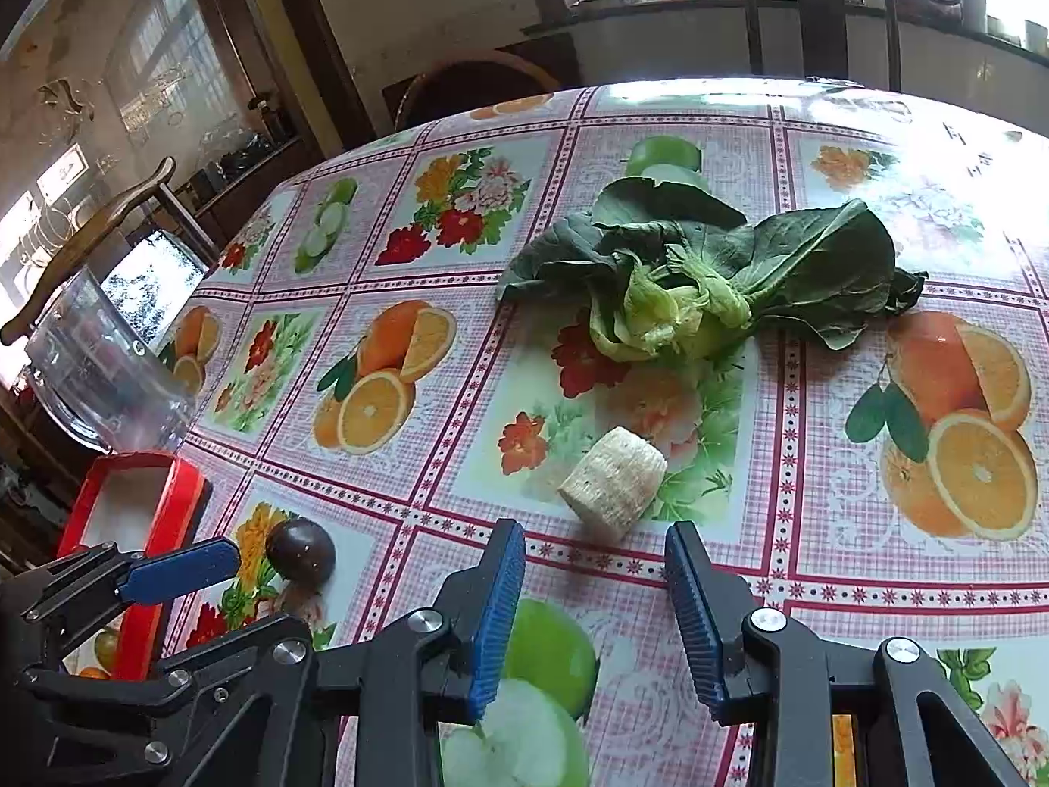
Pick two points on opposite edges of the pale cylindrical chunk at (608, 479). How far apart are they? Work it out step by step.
Real size ≈ 2.3 cm
Opposite edges: (582, 458), (645, 508)
Apparent size = √((645 − 582)² + (508 − 458)²) = 80 px
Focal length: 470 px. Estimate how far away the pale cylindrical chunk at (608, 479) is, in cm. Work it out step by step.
Depth = focal length × real size / apparent size = 470 × 2.3 / 80 = 13.5 cm
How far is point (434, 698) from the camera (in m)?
0.063
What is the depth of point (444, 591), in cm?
8.9
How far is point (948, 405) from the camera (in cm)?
12.8
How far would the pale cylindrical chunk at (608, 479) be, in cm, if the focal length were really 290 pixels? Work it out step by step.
Depth = focal length × real size / apparent size = 290 × 2.3 / 80 = 8.3 cm
